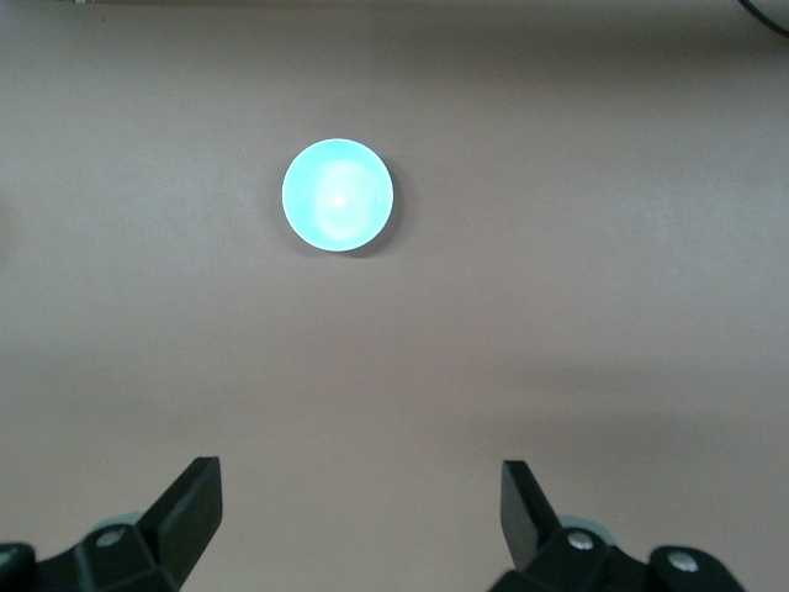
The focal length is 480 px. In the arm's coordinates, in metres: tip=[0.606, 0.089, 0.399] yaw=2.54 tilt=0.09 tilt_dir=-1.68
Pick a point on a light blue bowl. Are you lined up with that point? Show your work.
Light blue bowl: at (338, 191)
Spot straight below the gripper: (399, 334)
Error right in the image: about -0.069 m
Error up in the image: about 0.167 m
Image right, in the arm's axes = (cos(yaw), sin(yaw)) = (cos(2.54), sin(2.54)) = (-0.824, 0.566)
Image up, in the arm's axes = (-sin(yaw), cos(yaw)) = (-0.566, -0.824)
Move = error right * image right + error up * image up = -0.069 * (-0.824, 0.566) + 0.167 * (-0.566, -0.824) = (-0.038, -0.177) m
New position = tip + move = (0.606, 0.089) + (-0.038, -0.177) = (0.568, -0.088) m
Distance to move = sqrt((-0.038)^2 + (-0.177)^2) = 0.181 m
Lined up (within 0.02 m)? 0.181 >= 0.02, so no
